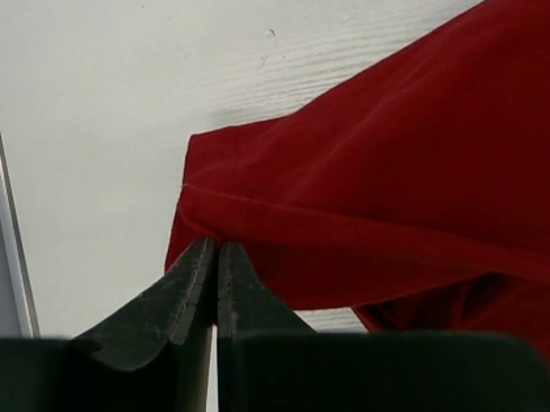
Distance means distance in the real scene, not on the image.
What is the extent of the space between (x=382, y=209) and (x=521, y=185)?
6.2cm

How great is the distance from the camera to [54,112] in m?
0.32

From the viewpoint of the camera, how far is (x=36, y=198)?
33.2 cm

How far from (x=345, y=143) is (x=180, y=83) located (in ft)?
0.40

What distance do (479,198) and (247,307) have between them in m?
0.16

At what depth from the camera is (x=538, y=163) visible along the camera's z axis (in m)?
0.23

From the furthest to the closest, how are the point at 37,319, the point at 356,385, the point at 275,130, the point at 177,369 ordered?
the point at 37,319 > the point at 275,130 > the point at 177,369 > the point at 356,385

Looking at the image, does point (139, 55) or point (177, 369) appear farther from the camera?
point (139, 55)

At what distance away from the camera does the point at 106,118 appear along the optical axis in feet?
1.02

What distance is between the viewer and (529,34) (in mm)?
221

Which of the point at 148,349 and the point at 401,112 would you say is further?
the point at 401,112

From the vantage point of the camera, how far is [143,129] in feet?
1.00

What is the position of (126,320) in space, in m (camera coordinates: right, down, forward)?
(-0.025, 0.019, 0.085)

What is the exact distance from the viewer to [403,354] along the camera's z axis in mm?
34

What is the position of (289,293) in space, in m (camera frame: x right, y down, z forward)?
(0.005, 0.031, 0.186)

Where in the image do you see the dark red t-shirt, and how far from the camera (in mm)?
[453, 156], 221 mm

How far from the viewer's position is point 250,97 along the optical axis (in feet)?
0.94

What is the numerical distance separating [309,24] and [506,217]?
13.8 cm
